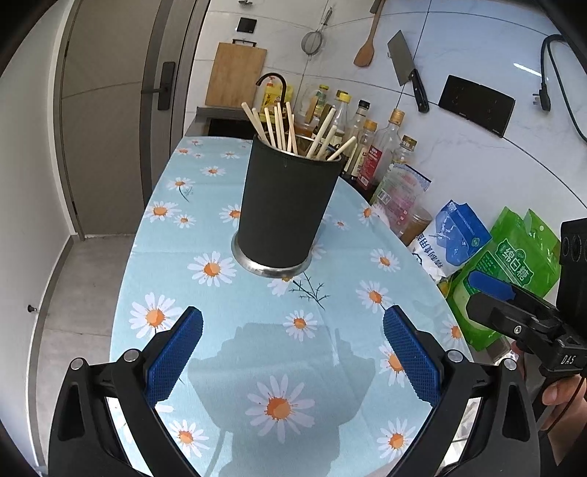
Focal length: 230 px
The spot at pixel (345, 235) sits 419 millimeters from the camera.
As for the spot at pixel (175, 142) and the spot at pixel (174, 371), the farther away is the spot at pixel (175, 142).
Depth comparison of the spot at pixel (402, 240) and the spot at pixel (381, 105): the farther is the spot at pixel (381, 105).
The actual distance between the spot at pixel (175, 142) and the spot at pixel (345, 235) is close to 1158 millimeters.
From the viewpoint of this photo, the spot at pixel (135, 181) is 1120 millimeters away.
